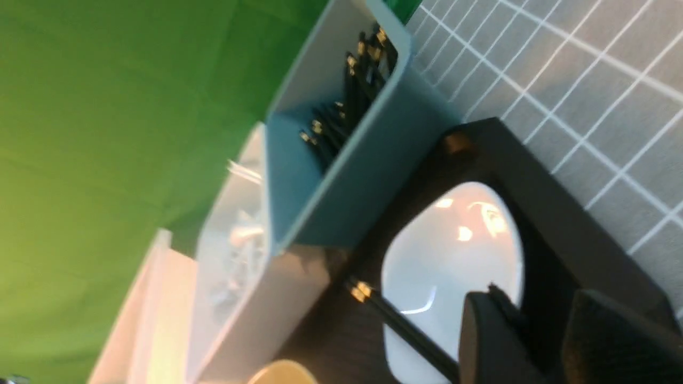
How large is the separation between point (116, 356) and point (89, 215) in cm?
26.0

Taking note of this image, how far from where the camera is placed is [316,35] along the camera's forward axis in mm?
594

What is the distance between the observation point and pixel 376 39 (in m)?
0.559

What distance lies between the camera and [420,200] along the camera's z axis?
0.417 m

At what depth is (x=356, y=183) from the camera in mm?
421

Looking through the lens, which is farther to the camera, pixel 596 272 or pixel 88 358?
pixel 88 358

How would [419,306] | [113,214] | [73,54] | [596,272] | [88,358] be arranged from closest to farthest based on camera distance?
1. [596,272]
2. [419,306]
3. [73,54]
4. [113,214]
5. [88,358]

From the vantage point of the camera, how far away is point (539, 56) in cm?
35.7

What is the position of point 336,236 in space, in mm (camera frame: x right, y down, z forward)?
(-14, 34, 459)

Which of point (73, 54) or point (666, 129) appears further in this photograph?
point (73, 54)

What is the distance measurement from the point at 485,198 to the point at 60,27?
0.537 metres

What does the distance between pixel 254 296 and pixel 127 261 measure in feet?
1.330

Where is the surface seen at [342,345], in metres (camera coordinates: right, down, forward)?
(-0.008, 0.133, 0.445)

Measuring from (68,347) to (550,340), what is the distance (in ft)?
2.945

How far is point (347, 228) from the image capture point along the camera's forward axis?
0.458 meters

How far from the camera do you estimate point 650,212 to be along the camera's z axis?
9.43 inches

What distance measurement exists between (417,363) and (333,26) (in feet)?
1.407

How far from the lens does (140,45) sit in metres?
0.589

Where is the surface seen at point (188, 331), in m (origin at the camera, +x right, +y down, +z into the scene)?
(-0.202, 0.162, 0.600)

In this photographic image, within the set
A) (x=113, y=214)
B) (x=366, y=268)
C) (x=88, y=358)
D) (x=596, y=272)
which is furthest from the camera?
(x=88, y=358)

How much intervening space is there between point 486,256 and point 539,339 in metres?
0.059

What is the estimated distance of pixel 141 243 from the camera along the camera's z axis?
76.5 cm

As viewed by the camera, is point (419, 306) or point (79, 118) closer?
point (419, 306)
